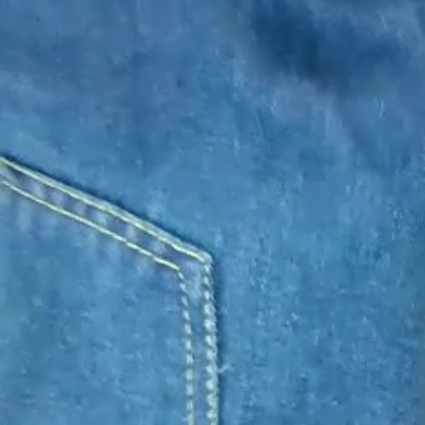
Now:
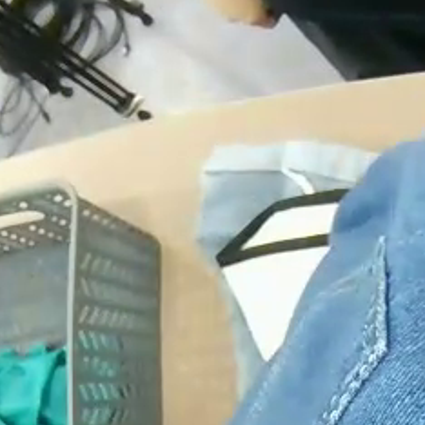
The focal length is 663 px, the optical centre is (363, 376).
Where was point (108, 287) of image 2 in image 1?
out of view
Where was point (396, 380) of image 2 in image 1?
moved
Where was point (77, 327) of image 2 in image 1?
out of view
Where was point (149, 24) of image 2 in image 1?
out of view
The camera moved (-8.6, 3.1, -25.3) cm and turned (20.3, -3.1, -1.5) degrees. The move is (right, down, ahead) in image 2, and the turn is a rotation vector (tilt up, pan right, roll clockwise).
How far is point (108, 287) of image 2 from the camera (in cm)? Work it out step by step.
Same point in image 1: out of view, so can't triangulate
Depth ≈ 44.4 cm
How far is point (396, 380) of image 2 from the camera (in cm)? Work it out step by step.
Same point in image 1: it moved, so can't triangulate
Depth ≈ 12.9 cm
